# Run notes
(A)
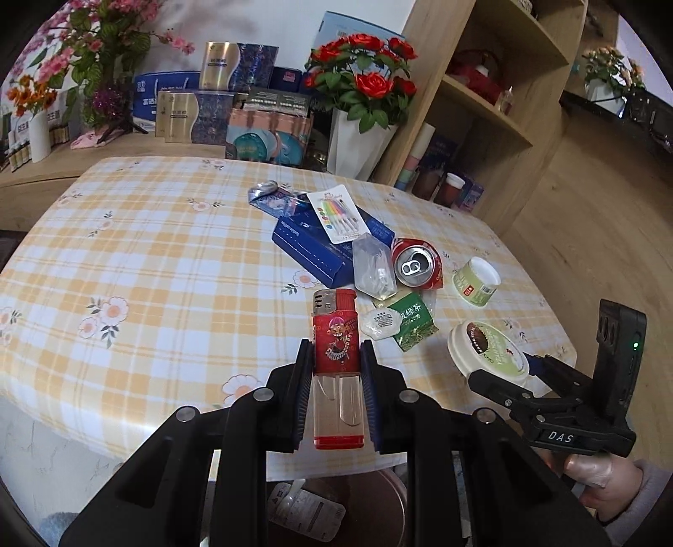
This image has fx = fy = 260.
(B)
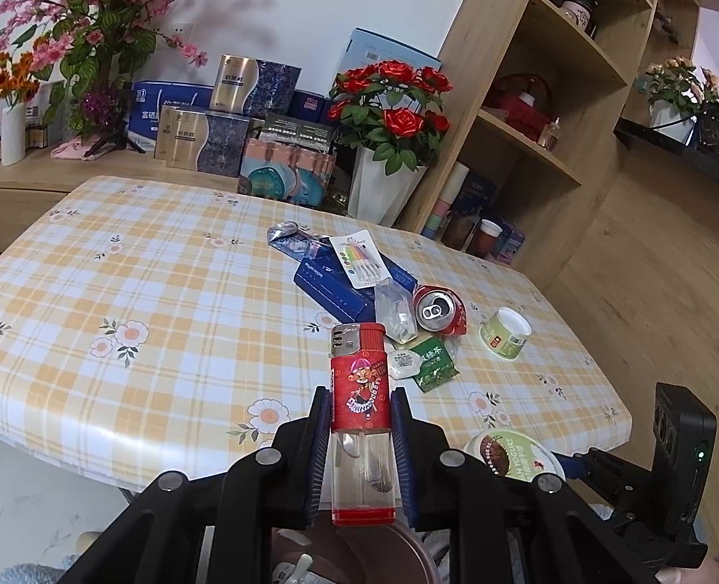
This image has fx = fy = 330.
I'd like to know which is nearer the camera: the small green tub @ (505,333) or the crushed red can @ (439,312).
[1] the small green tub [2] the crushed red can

2

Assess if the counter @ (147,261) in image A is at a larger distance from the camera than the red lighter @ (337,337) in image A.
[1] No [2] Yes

2

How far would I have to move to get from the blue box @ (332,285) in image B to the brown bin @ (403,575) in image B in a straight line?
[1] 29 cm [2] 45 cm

2

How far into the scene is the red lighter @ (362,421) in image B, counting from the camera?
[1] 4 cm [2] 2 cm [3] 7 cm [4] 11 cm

4

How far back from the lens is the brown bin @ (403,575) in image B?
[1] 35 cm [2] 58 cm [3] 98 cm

1

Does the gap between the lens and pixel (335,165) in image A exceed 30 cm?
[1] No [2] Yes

2

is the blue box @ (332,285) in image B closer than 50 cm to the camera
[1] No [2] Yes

2

